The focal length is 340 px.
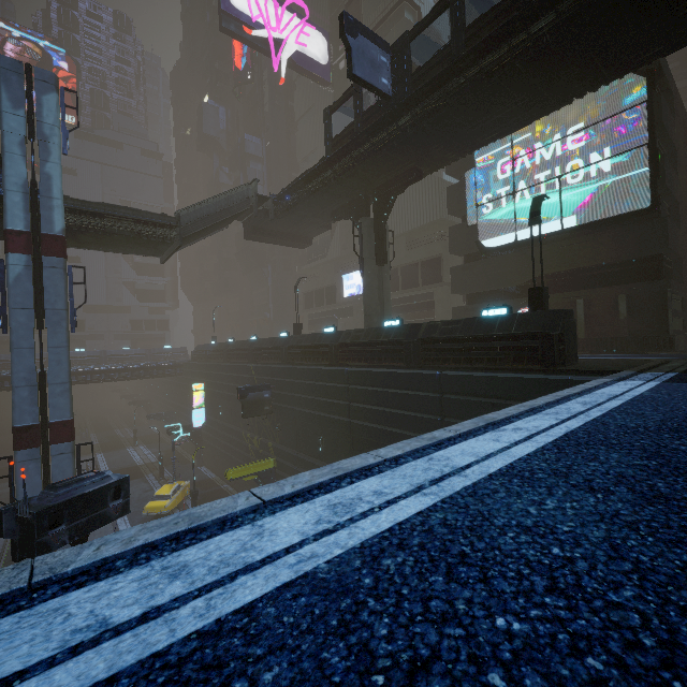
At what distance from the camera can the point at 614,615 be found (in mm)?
1359

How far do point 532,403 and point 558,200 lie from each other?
1930 cm

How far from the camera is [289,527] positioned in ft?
7.02

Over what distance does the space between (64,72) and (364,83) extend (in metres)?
91.2

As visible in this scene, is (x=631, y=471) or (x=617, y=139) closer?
(x=631, y=471)

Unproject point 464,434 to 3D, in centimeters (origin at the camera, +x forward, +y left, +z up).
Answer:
(409, -144, -108)

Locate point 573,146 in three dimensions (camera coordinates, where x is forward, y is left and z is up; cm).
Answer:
(1912, -1282, 1097)

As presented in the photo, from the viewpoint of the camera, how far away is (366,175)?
20.4 metres

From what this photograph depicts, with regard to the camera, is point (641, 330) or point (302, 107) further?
point (302, 107)

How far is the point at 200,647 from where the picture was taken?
1301 millimetres

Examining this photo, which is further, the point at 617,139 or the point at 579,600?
the point at 617,139

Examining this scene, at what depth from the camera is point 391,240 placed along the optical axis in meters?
36.2

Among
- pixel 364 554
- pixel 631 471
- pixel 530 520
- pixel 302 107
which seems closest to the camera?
pixel 364 554

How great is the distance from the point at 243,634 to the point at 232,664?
127 millimetres

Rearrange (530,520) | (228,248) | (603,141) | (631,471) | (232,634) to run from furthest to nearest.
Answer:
(228,248)
(603,141)
(631,471)
(530,520)
(232,634)

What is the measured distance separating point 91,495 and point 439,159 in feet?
69.9

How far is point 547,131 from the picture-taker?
2009 cm

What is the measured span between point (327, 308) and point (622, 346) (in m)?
32.4

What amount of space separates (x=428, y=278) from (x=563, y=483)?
105 feet

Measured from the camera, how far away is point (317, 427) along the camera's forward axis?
21609 mm

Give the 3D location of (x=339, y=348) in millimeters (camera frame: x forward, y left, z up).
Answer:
(20172, 221, -284)

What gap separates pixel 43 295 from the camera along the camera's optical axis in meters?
16.8

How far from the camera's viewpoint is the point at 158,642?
133cm
